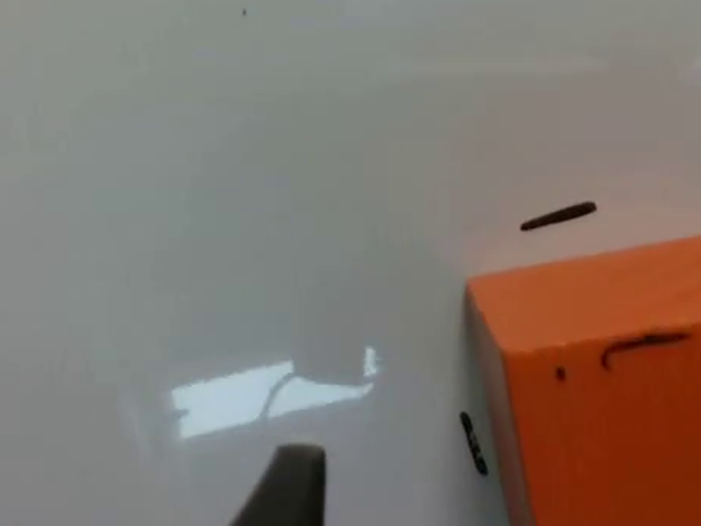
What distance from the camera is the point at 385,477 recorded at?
17.4 cm

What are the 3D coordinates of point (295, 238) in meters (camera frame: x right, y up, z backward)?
(-0.010, 0.004, -0.168)

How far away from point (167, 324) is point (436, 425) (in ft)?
0.173

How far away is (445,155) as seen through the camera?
0.166 m

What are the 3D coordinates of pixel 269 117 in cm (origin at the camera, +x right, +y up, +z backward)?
(-1.4, 2.6, -16.6)

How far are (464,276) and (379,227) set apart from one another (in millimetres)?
18

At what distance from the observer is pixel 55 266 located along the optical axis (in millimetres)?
170

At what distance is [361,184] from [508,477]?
0.056 m

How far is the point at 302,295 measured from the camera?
0.557ft

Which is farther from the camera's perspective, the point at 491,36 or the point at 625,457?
the point at 491,36

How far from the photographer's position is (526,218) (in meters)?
0.167

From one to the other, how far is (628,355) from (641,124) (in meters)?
0.061

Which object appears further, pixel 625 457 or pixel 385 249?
pixel 385 249

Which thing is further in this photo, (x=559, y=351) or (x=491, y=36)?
(x=491, y=36)

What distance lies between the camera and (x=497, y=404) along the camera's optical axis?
0.142 meters

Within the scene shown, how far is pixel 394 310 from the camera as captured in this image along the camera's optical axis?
0.557 ft

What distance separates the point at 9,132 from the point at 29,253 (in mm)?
22

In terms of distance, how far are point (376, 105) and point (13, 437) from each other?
0.298 feet

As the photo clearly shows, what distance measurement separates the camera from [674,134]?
16.4 centimetres

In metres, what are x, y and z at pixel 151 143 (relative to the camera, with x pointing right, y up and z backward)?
(-0.035, 0.021, -0.167)

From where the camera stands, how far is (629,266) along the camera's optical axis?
6.00 inches
